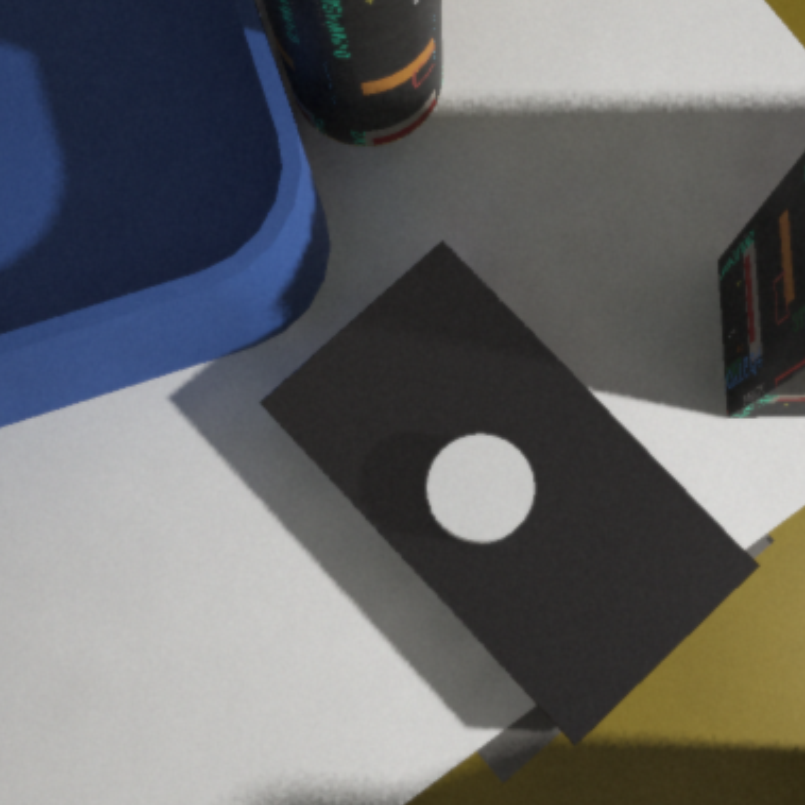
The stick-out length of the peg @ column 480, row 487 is 1.3 centimetres.
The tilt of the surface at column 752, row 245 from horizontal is 90 degrees.
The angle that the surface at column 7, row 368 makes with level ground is 90 degrees.
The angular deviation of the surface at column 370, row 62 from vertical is 0 degrees.
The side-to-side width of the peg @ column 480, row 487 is 3.1 centimetres.
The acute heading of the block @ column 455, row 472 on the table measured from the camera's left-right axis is 48 degrees.
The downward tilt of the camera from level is 77 degrees.
